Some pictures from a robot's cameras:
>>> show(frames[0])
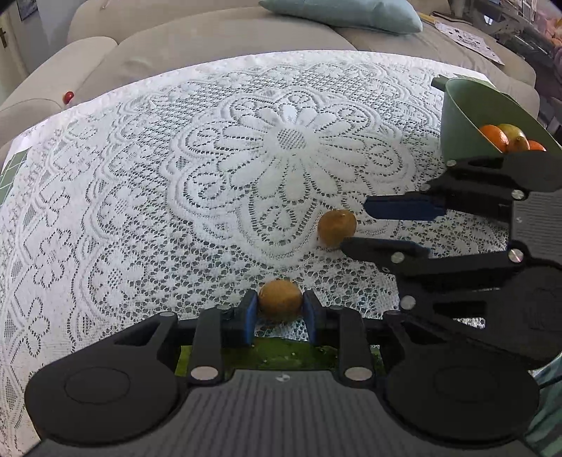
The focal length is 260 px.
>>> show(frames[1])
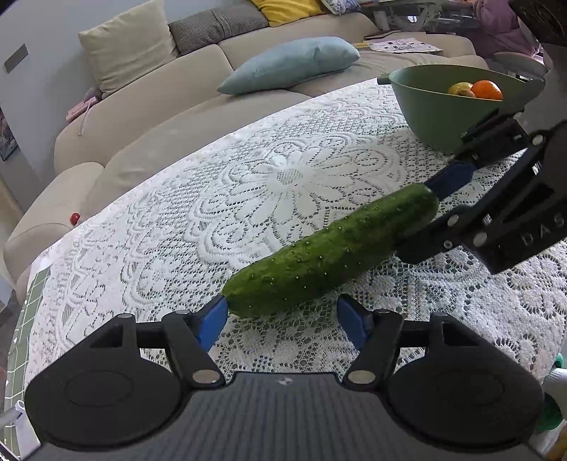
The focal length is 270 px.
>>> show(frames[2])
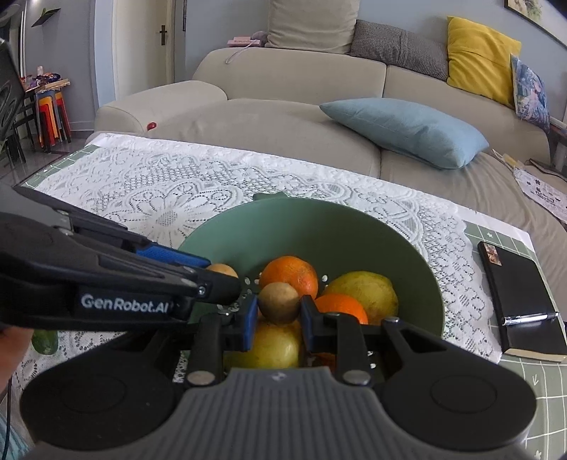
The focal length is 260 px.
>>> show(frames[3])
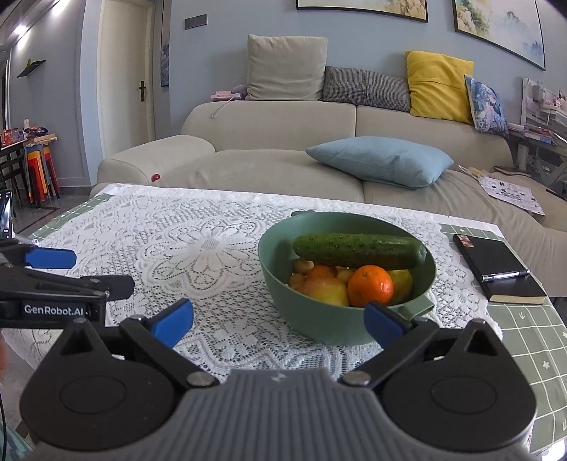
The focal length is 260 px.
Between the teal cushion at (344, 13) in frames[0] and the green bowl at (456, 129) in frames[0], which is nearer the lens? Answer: green bowl
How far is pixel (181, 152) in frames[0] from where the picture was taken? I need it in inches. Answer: 9.8
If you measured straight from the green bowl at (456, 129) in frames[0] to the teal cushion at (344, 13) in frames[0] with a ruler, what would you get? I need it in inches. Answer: 23.4
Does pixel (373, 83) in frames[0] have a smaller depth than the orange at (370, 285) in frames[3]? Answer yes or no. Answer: no
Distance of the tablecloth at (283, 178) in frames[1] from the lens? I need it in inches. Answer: 11.8
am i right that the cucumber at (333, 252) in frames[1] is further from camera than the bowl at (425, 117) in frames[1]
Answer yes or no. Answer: no
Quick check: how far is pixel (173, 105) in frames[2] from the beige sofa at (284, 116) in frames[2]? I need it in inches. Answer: 18.9
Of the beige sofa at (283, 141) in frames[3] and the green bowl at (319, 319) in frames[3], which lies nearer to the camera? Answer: green bowl
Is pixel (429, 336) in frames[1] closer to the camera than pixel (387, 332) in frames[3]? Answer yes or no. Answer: yes
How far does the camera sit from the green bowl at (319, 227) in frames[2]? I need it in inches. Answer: 9.9
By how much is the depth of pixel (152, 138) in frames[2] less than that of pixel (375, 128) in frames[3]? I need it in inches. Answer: 20.8
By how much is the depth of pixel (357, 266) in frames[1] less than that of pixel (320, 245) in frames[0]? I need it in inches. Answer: 1.6
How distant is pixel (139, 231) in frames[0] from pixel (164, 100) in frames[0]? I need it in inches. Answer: 9.1
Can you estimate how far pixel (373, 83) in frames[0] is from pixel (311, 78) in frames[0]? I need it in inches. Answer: 3.9
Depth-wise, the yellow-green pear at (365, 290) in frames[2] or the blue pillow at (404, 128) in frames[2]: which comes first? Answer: yellow-green pear
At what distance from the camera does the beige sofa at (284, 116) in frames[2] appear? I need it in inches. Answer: 29.8
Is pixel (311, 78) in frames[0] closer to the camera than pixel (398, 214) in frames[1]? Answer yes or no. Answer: no
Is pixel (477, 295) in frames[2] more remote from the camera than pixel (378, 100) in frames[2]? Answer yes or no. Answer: no
